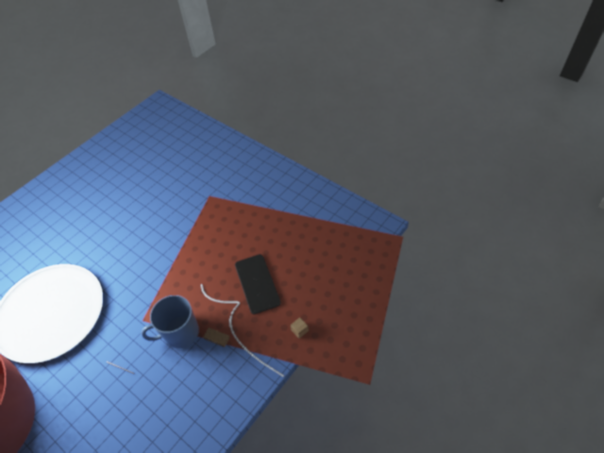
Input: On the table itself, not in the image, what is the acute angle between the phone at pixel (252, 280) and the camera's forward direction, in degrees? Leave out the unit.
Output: 16
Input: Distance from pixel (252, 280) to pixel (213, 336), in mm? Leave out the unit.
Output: 159
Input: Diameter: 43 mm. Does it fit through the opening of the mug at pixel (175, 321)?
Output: Yes.
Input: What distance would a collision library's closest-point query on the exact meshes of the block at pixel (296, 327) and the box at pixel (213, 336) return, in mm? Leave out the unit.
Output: 136
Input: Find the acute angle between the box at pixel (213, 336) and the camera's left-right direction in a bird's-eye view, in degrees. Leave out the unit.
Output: 23
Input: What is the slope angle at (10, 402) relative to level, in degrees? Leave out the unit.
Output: 88
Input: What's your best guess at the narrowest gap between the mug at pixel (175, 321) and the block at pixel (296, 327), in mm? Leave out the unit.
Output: 205
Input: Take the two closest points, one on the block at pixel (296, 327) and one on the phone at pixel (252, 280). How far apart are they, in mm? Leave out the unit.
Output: 64
